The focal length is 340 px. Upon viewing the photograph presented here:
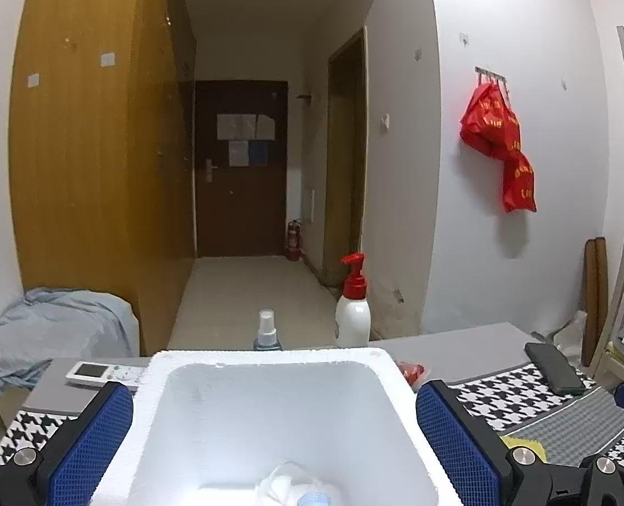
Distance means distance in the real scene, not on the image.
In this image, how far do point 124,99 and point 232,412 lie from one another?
1.316 metres

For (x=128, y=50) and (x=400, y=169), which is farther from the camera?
(x=400, y=169)

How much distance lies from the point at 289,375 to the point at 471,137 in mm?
1402

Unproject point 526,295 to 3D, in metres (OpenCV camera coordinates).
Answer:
(1.237, 0.212, 1.676)

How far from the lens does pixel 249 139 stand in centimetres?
366.5

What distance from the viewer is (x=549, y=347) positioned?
1.789 ft

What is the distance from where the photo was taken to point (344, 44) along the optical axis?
2.245 m

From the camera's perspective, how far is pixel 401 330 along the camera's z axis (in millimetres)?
1722

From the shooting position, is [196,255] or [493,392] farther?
[196,255]

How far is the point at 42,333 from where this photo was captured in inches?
36.06

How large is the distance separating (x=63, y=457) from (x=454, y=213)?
1561 mm

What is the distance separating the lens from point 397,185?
175.4 centimetres

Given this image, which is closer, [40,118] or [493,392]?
[493,392]

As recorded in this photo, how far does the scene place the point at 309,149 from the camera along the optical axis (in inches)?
135.12

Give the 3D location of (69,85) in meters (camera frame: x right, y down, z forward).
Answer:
(-0.953, -0.720, 1.014)

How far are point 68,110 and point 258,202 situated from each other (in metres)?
2.842

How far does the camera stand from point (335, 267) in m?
3.008
